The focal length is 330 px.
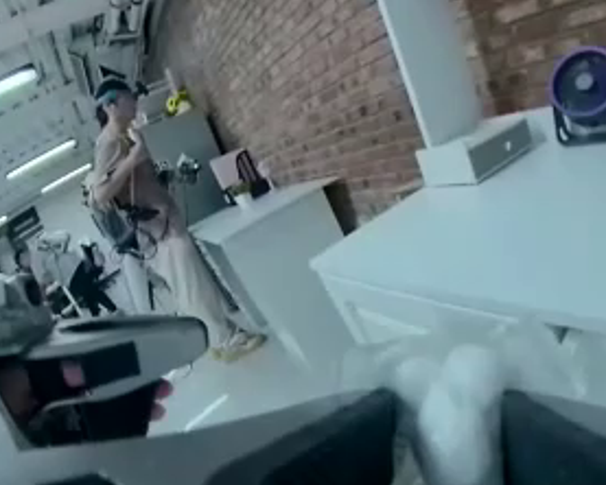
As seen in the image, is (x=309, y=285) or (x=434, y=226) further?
(x=309, y=285)

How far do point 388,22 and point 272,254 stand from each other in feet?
3.418

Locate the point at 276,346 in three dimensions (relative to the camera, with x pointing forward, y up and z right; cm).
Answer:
(195.4, -58.3, -16.6)

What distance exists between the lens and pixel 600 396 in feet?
0.706

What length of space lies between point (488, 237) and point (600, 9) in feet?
2.057

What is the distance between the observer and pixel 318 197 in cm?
155.2

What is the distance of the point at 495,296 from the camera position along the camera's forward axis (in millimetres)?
261

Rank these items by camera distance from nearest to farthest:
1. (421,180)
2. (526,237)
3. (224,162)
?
(526,237), (421,180), (224,162)

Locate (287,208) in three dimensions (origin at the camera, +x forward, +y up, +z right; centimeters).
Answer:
(149.9, 14.5, -6.8)

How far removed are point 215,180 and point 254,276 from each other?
1.366 m

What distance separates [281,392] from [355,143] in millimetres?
1171

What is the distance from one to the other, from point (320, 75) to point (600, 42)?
108.1 centimetres

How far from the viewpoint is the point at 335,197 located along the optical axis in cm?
171.1

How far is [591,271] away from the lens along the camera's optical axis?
8.21 inches

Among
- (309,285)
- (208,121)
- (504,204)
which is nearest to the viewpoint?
(504,204)

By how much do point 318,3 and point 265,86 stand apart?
25.65 inches

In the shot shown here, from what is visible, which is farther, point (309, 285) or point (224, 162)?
point (224, 162)

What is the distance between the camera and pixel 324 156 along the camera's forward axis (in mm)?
1599

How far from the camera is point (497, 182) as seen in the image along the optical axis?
1.658ft

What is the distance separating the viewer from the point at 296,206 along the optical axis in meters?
1.512

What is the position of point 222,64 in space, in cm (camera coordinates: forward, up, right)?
(207.4, 108.9, -57.1)

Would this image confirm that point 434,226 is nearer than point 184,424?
Yes

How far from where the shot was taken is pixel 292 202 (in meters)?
1.499
